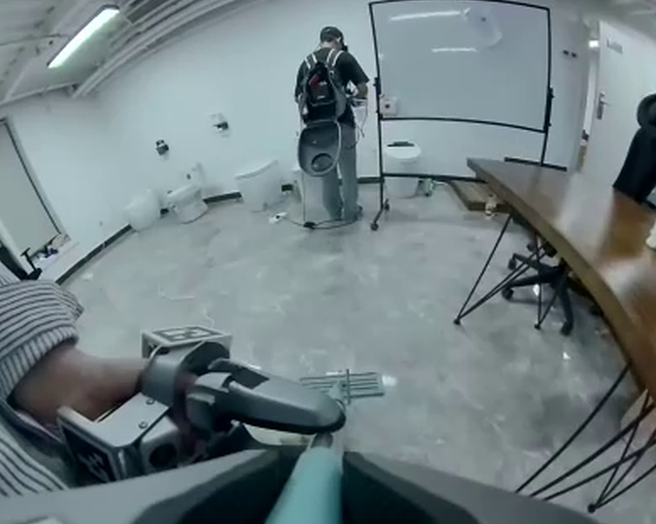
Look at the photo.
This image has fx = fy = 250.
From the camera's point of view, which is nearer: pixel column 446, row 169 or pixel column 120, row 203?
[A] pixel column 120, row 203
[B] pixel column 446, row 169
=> [B] pixel column 446, row 169
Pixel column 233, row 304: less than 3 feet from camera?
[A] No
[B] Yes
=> [A] No
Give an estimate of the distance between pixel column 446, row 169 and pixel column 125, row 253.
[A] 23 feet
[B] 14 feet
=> [B] 14 feet
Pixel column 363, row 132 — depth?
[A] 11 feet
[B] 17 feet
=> [A] 11 feet
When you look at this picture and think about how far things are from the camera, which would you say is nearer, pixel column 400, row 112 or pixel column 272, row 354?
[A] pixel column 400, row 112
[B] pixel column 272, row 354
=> [B] pixel column 272, row 354
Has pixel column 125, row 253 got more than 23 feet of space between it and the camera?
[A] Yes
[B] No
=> [B] No
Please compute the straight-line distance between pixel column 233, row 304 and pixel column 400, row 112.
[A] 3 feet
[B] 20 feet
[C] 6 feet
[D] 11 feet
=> [C] 6 feet
